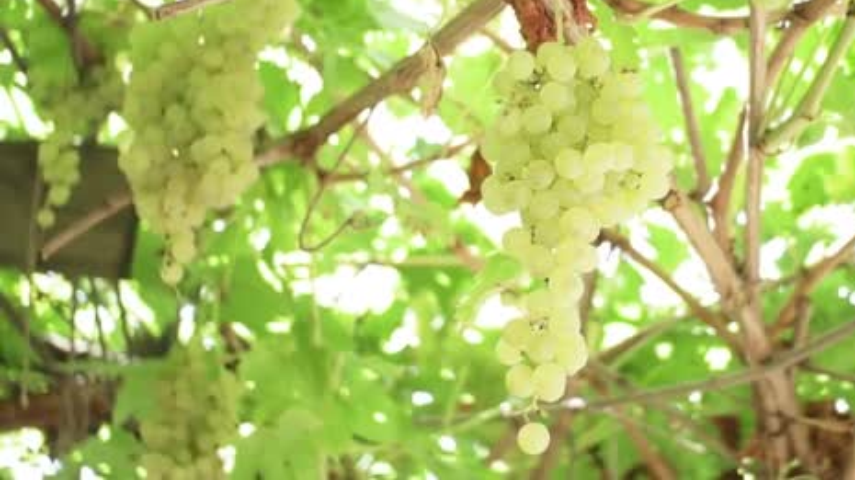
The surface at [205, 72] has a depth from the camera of six feet.
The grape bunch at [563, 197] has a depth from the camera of four feet.
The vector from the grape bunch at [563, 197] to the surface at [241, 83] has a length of two feet.
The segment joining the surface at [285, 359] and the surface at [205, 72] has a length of one foot.
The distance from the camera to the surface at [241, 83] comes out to six feet.
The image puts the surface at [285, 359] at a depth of six feet.
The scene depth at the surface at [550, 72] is four feet.
